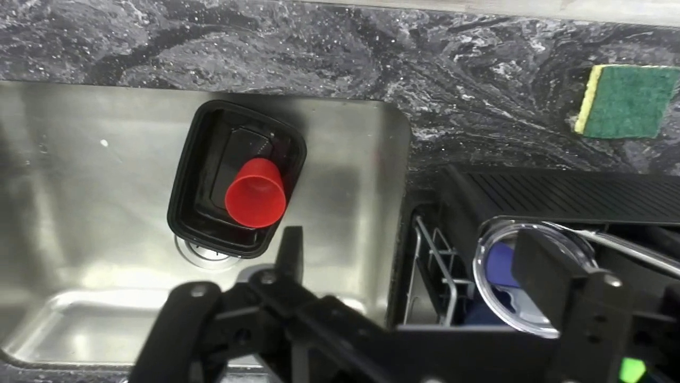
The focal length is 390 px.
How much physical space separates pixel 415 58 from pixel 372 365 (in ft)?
1.173

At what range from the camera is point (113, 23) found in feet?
1.178

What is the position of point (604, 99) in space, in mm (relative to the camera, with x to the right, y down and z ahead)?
(267, -95, 395)

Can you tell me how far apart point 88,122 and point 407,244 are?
1.530 ft

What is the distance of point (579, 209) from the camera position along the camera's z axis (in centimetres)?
31.0

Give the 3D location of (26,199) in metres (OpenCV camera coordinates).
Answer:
(-0.466, 0.009, 0.580)

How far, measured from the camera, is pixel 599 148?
0.427 metres

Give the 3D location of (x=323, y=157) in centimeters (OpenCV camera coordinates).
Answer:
(-2.4, -5.3, 57.6)

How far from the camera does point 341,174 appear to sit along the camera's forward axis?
1.932 ft

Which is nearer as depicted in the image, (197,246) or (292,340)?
(292,340)

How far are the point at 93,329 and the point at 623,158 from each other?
76.9 centimetres

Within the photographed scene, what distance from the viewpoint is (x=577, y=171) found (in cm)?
43.0

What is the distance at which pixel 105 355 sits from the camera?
0.584 m

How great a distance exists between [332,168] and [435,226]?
0.244m

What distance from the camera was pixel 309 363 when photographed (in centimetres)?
9.8

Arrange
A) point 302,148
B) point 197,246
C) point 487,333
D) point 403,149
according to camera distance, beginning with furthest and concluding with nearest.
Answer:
point 197,246 → point 302,148 → point 403,149 → point 487,333

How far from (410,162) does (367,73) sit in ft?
0.355

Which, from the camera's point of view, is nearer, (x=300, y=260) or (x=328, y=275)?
(x=300, y=260)

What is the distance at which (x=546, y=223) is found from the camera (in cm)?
29.3

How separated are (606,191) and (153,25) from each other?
448 mm

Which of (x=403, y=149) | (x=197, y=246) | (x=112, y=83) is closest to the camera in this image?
(x=112, y=83)

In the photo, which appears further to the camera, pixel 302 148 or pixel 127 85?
pixel 302 148

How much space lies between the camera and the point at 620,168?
1.443ft
